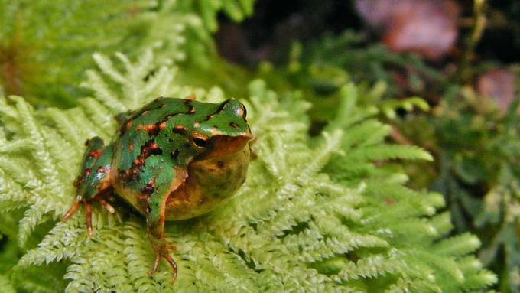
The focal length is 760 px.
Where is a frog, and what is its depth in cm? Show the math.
Position in the image: (166, 165)
Edge pixels: (62, 217), (248, 125)
Size in pixels = √((248 − 62)² + (217 − 125)²) = 208 px
Real size ≈ 2.8 cm
Depth = focal length × real size / size in pixels = 760 × 2.8 / 208 = 10.2 cm
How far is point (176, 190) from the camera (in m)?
0.102
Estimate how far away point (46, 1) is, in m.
0.142
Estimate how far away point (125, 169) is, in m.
0.105
